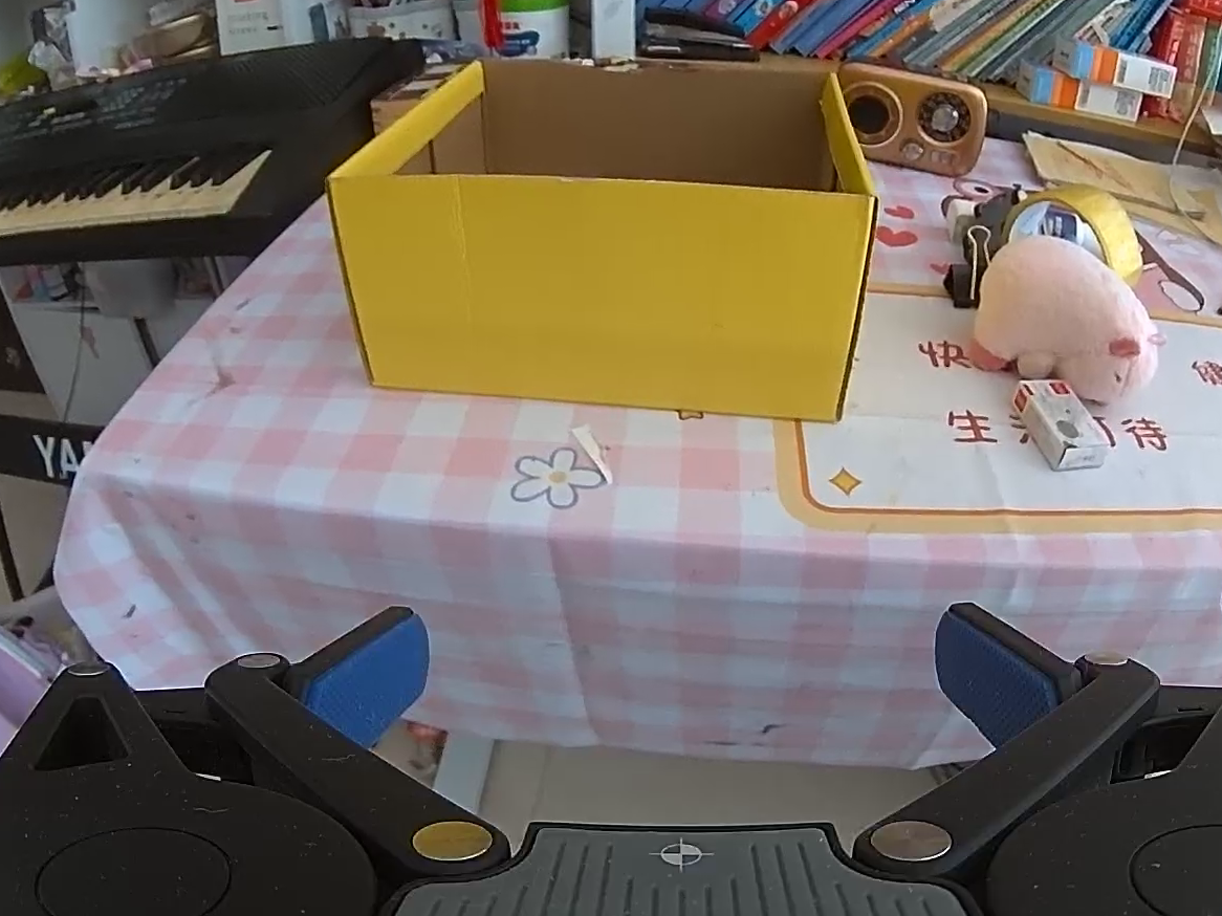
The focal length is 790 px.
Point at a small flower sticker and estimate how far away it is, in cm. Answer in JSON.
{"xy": [557, 477], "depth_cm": 34.0}
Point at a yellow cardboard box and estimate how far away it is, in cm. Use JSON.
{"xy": [650, 236], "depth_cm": 31.6}
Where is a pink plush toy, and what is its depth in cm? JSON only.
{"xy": [1057, 311], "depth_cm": 37.2}
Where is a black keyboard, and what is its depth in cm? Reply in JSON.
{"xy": [190, 160], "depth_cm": 62.2}
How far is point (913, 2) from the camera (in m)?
0.76
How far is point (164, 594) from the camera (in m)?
0.38
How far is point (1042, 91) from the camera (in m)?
0.75
